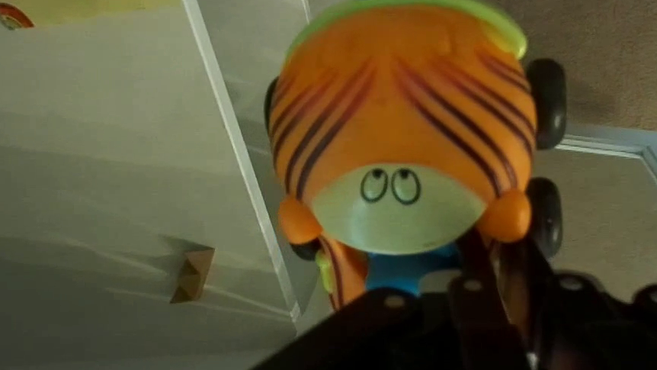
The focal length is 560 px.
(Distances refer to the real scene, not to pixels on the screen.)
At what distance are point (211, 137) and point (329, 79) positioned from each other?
33.4 cm

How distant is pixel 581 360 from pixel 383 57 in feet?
0.273

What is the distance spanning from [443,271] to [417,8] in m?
0.070

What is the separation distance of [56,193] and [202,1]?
30.7 centimetres

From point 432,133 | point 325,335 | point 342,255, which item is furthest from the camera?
point 342,255

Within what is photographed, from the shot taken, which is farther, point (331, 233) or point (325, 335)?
point (331, 233)

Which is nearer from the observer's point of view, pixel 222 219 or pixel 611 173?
pixel 222 219

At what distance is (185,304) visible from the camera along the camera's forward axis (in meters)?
0.556

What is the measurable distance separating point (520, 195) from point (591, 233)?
111.8 centimetres

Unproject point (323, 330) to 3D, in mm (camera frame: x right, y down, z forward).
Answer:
(-1, 29, 110)

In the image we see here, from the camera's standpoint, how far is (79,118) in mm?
485

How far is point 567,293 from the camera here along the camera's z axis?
119 millimetres

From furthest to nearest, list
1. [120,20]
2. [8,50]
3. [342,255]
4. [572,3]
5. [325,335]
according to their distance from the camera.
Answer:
[572,3]
[8,50]
[120,20]
[342,255]
[325,335]

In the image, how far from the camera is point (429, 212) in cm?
14.0

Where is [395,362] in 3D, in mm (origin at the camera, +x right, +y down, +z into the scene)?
(14, 38, 118)

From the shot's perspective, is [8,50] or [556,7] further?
[556,7]

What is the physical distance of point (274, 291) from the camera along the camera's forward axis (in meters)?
0.525

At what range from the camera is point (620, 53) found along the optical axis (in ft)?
3.177

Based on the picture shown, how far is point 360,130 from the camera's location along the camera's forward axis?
140 millimetres

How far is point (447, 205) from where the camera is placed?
139 mm

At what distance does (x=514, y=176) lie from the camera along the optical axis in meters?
0.141

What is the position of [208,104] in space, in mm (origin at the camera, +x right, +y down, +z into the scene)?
(-93, -63, 453)

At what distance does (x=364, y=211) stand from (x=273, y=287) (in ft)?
1.294
